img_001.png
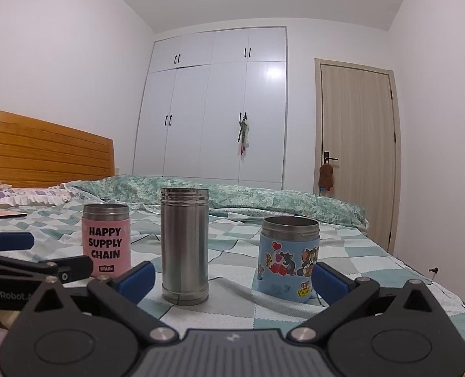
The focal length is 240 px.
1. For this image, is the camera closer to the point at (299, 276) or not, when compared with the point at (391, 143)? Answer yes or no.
Yes.
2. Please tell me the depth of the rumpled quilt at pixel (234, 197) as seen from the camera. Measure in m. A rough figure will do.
The depth is 1.2 meters.
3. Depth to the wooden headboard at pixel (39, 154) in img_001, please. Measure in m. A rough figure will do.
The wooden headboard at pixel (39, 154) in img_001 sits about 1.4 meters away.
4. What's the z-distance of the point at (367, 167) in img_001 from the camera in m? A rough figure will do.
It's roughly 2.1 meters from the lens.
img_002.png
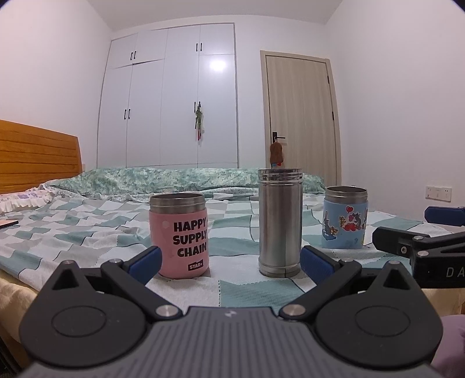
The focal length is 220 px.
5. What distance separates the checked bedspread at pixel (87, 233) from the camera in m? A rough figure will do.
Depth: 0.4 meters.
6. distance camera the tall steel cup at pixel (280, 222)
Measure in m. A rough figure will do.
The camera is 0.3 meters from the tall steel cup at pixel (280, 222).
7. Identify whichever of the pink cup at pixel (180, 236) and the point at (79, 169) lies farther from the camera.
The point at (79, 169) is further.
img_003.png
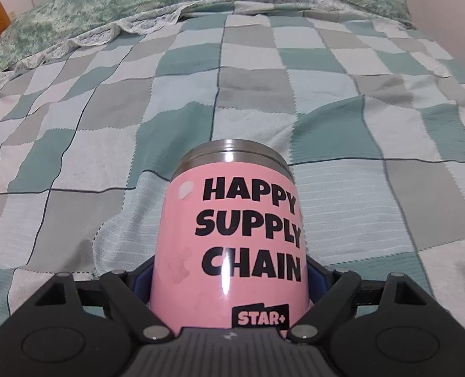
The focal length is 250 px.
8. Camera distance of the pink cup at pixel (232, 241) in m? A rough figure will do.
Close to 0.1 meters.
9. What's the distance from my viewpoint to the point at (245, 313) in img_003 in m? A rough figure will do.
Roughly 0.1 meters from the viewpoint.
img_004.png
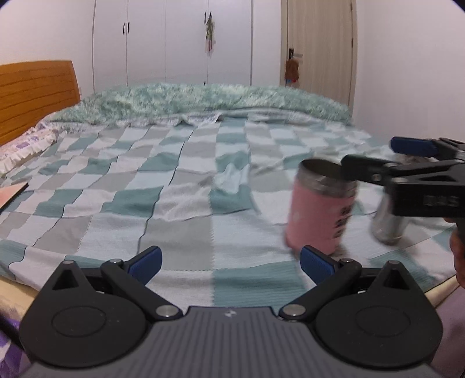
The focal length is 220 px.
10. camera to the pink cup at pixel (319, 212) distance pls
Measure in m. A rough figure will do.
I'd estimate 0.2 meters.
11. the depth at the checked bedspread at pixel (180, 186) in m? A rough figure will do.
About 0.4 meters from the camera.
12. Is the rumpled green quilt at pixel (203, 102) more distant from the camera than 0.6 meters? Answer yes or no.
Yes.
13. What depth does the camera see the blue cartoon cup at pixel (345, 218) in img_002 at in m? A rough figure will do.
The depth is 0.3 meters.
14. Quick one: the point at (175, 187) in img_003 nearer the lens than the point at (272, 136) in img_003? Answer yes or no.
Yes.
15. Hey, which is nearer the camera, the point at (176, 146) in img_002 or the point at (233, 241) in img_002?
The point at (233, 241) in img_002, by the look of it.
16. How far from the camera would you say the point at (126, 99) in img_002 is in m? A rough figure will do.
Estimated at 2.3 meters.
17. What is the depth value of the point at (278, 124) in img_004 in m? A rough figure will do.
Approximately 0.9 meters.
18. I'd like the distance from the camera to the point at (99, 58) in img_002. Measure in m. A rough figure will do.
It's 2.0 meters away.
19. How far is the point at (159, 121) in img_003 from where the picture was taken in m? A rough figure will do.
About 0.3 meters from the camera.
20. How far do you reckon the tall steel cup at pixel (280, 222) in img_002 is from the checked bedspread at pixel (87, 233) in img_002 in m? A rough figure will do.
It's about 0.4 meters.
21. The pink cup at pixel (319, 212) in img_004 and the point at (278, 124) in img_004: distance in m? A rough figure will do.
Looks like 0.8 meters.
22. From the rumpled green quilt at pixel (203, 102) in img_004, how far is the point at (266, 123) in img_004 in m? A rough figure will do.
It comes to 0.3 meters.
